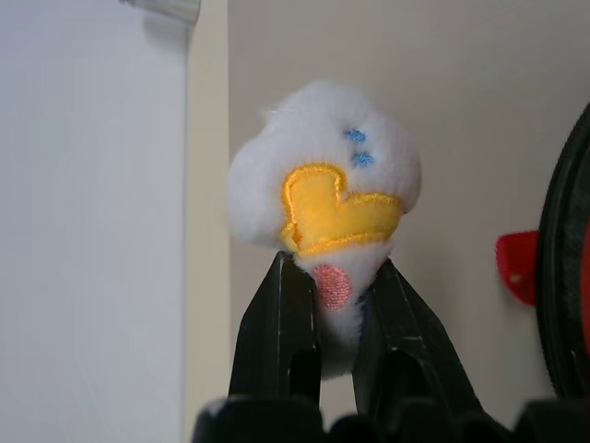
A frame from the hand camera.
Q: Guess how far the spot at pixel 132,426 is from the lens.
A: roughly 54.2 cm
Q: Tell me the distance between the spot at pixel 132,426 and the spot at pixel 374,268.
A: roughly 61.2 cm
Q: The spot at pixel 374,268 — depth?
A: roughly 7.3 cm
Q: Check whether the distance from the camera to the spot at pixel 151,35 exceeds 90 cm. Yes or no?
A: no
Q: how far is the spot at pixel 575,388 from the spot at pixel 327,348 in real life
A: roughly 7.6 cm
